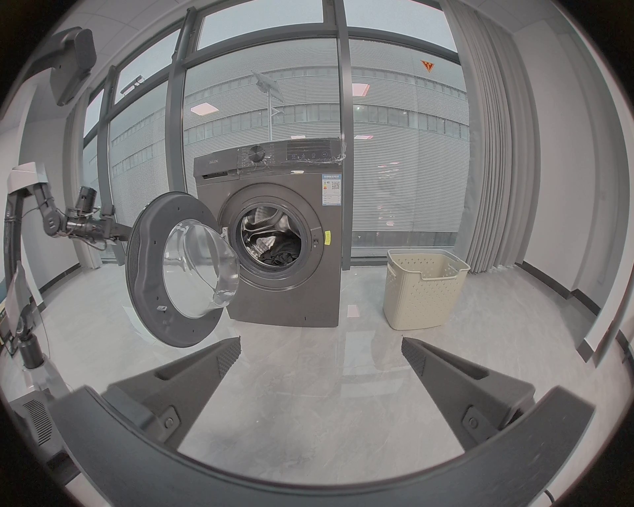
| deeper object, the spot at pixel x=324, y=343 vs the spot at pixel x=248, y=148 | spot at pixel x=324, y=343 |
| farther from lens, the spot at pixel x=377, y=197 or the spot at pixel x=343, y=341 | spot at pixel x=377, y=197 |
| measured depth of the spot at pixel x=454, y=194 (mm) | 1197 |
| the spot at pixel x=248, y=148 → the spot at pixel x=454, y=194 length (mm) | 1581 |
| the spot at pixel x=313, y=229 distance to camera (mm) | 632 |
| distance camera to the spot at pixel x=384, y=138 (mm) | 1081 |
